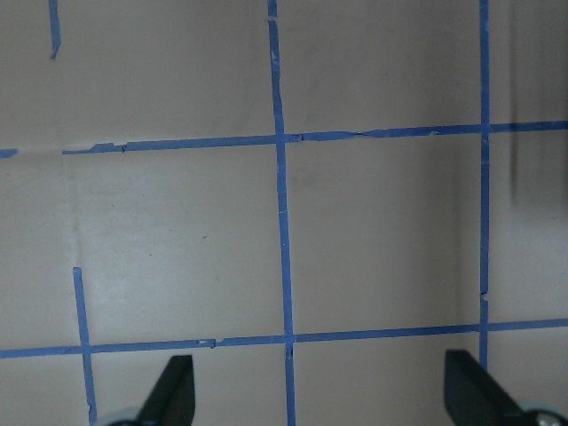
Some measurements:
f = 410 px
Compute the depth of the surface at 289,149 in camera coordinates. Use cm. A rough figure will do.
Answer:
The depth is 47cm.
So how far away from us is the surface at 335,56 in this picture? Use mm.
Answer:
463mm.
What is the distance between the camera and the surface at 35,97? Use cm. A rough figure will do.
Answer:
Around 46cm.
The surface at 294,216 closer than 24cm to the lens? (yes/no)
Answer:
No
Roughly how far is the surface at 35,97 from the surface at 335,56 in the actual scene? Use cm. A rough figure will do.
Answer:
I'd say 34cm.
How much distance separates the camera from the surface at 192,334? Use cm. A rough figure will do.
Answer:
The camera is 50cm from the surface at 192,334.
